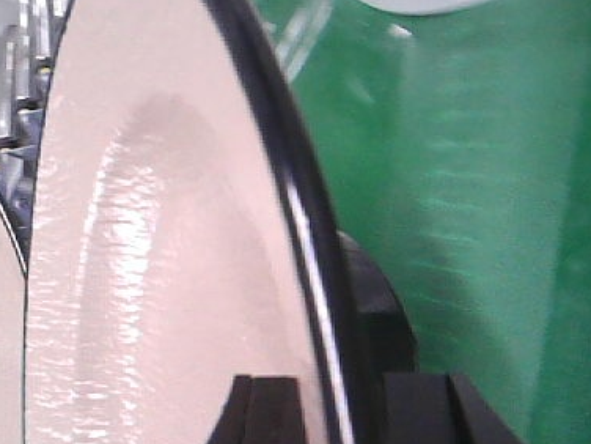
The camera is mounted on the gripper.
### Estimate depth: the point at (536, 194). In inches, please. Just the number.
16.2

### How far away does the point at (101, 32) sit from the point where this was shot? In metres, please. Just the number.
0.190

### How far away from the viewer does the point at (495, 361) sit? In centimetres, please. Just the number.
39.9

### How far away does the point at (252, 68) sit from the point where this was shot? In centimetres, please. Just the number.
11.5

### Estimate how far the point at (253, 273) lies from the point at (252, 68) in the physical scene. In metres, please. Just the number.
0.061

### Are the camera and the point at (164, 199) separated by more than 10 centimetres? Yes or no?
yes

